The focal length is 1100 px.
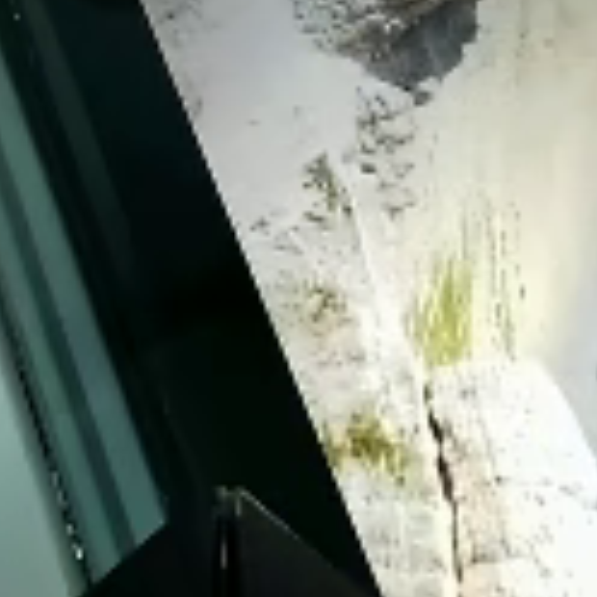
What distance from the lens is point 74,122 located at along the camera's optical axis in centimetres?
48.6

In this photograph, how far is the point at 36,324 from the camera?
1.513 ft

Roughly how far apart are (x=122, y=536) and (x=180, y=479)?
0.107ft

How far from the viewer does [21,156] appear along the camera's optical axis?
49.1cm

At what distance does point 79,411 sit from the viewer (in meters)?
0.442

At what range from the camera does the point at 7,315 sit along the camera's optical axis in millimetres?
467

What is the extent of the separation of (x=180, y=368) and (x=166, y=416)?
0.066 feet

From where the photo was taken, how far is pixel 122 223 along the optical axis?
46.1cm

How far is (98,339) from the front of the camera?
44.8 cm

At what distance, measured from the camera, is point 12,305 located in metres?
0.472

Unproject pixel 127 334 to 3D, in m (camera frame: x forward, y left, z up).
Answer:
(0.445, 0.069, -0.014)

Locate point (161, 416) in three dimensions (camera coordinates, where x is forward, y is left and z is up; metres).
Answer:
(0.428, 0.054, -0.046)

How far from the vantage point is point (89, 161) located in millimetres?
477

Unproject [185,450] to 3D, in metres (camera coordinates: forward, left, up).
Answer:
(0.421, 0.044, -0.058)
